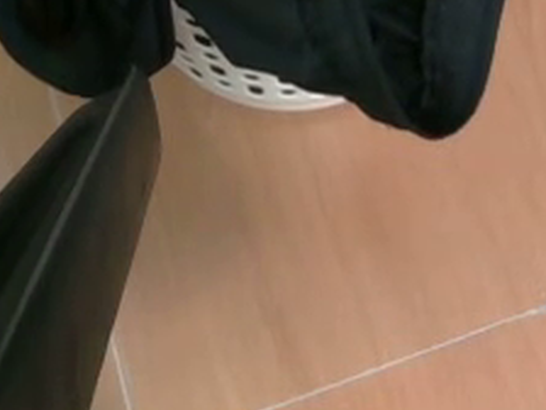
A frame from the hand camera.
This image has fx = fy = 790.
[request] Point [342, 328] is how far from point [296, 386]?
A) 33 mm
B) 69 mm
[reply] B
[request] Point [213, 342] is how far from point [130, 20]?
A) 351 mm
B) 208 mm
[reply] A
[request] Point [45, 93] is how far from point [303, 172]?
A) 287 mm
B) 954 mm
C) 429 mm
D) 640 mm
[reply] A
[request] Point [213, 342] — depth?
A) 783 mm
B) 1157 mm
[reply] A
[request] Camera-to-point [296, 386] range?
A) 162 mm
B) 761 mm
C) 351 mm
D) 75 mm
[reply] B
[request] does the camera sit more than 300 mm from point [303, 172]
A) No
B) Yes
[reply] B
[request] Identify whichever of point [45, 93] and point [130, 20] lies farther from the camera.
A) point [45, 93]
B) point [130, 20]
[reply] A
[request] Has point [342, 328] got more than 2000 mm of space between it and the camera?
A) Yes
B) No
[reply] B
